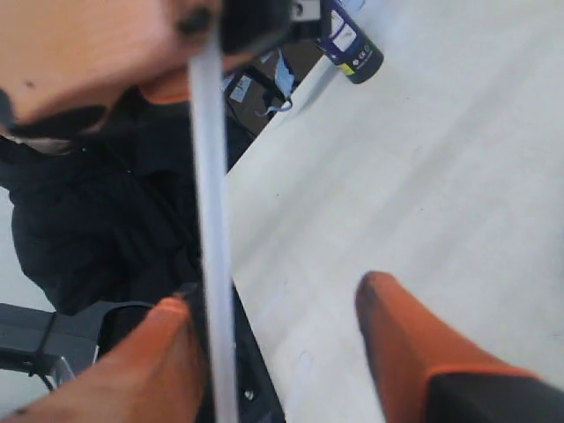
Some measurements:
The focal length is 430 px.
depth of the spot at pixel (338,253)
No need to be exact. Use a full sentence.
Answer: The depth of the spot at pixel (338,253) is 0.45 meters.
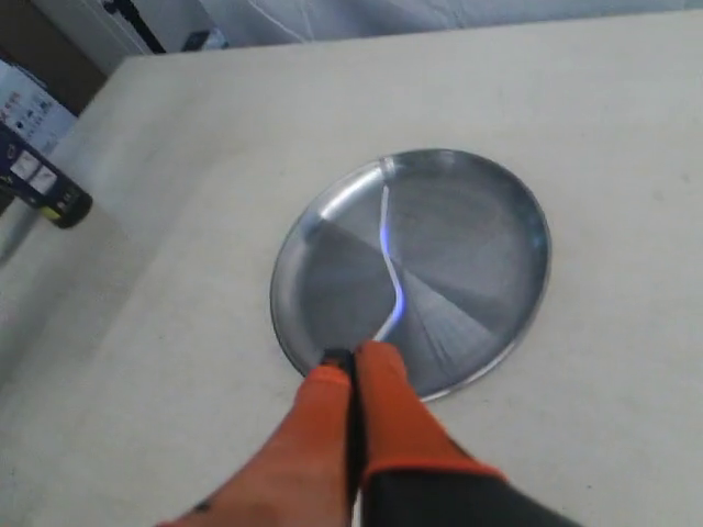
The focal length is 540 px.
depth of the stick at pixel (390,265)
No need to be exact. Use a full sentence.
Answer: The depth of the stick at pixel (390,265) is 0.47 meters.
